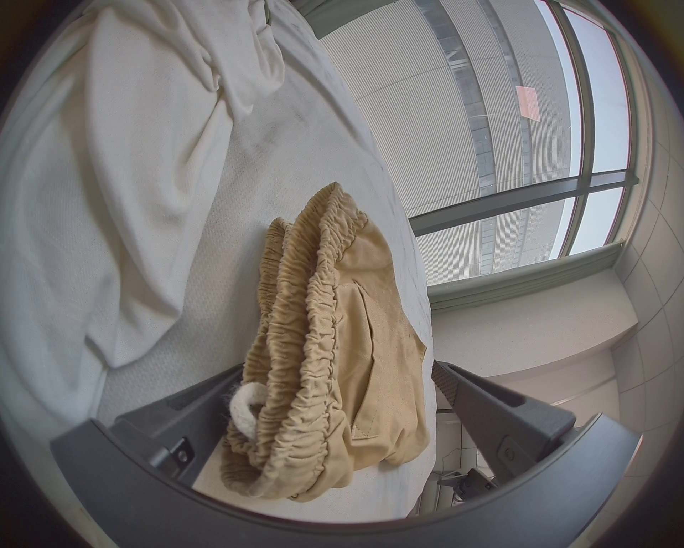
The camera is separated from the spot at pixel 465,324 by 169.4 cm.
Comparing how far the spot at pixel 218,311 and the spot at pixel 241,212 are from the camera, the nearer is the spot at pixel 218,311.
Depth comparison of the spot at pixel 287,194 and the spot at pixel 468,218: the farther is the spot at pixel 468,218.
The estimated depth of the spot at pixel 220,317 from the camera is 8.3 cm.
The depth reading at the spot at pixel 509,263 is 137.0 cm.
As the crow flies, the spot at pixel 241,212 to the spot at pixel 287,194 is 5.4 cm.
